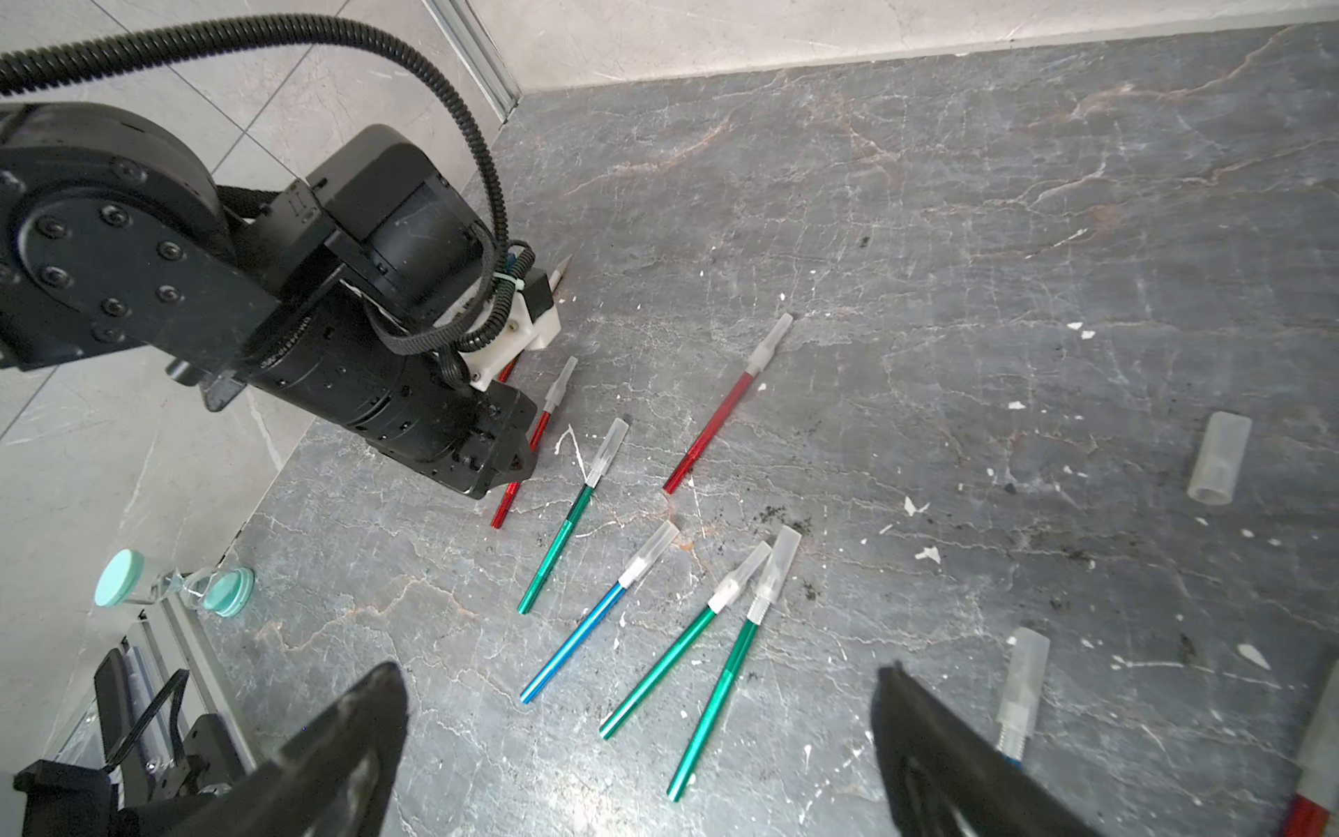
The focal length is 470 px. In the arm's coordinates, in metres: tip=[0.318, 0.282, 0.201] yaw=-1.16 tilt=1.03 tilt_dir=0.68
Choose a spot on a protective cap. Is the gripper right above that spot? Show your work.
Protective cap: pixel (667, 533)
Where the gripper would land: (789, 695)
Gap right in the picture ≈ -0.063 m
Gap up in the picture ≈ 0.084 m
Picture right, in the arm's axes = (cos(yaw), sin(yaw)) = (cos(-1.16), sin(-1.16)) = (0.399, -0.917)
Picture up, in the arm's axes = (-sin(yaw), cos(yaw)) = (0.917, 0.399)
Move = gap right * picture right + gap up * picture up = -0.063 * (0.399, -0.917) + 0.084 * (0.917, 0.399) = (0.052, 0.091) m
Goal = tip + move = (0.318, 0.282) + (0.052, 0.091) = (0.370, 0.373) m
Distance to move = sqrt(0.052^2 + 0.091^2) = 0.105 m
Lined up (within 0.02 m)? 0.105 >= 0.02, so no
